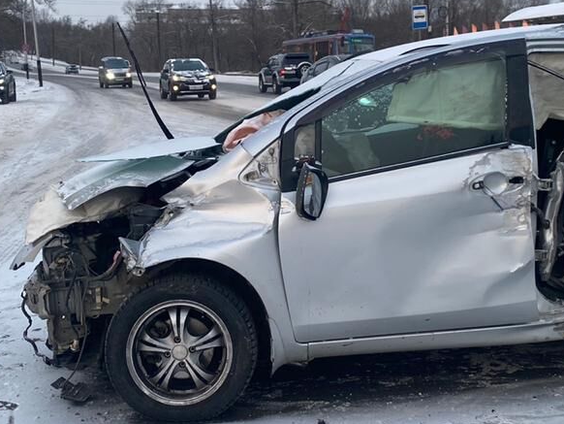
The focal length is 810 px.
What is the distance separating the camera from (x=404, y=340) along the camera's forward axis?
4.15 m

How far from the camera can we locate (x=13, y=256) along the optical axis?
7.87m

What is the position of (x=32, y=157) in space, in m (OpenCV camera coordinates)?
(-4.83, -1.06, 15.95)

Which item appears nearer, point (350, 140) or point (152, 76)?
point (350, 140)

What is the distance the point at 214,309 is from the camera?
157 inches

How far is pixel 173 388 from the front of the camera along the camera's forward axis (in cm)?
414

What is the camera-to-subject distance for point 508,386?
4.39 meters

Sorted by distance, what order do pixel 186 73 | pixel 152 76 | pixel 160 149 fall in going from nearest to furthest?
pixel 160 149
pixel 186 73
pixel 152 76

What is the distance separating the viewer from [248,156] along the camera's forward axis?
4162mm

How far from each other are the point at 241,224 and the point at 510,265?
1.37m

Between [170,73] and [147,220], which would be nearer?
[147,220]

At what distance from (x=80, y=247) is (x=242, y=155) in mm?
1020

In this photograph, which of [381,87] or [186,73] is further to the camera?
[186,73]

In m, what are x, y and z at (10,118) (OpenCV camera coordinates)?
(-8.55, -2.94, 25.88)

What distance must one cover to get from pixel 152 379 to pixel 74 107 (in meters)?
27.8

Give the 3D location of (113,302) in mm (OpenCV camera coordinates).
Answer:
(-868, 464, 4272)

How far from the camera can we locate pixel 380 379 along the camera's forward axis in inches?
179

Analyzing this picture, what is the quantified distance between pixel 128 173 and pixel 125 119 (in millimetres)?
19994

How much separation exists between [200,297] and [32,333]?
205cm

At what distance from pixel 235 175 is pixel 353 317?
93cm

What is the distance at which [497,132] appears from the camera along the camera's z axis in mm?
4114

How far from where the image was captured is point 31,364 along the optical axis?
16.5 ft

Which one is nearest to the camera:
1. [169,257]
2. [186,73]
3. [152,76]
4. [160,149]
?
[169,257]
